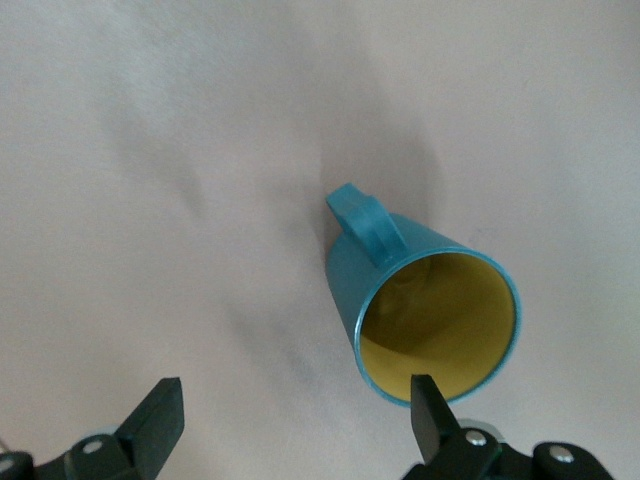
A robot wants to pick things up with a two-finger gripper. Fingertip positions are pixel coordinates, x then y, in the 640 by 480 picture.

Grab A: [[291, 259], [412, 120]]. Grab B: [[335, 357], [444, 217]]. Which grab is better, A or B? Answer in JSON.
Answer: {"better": "B", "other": "slips"}

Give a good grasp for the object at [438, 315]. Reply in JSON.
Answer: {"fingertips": [[343, 364], [451, 221]]}

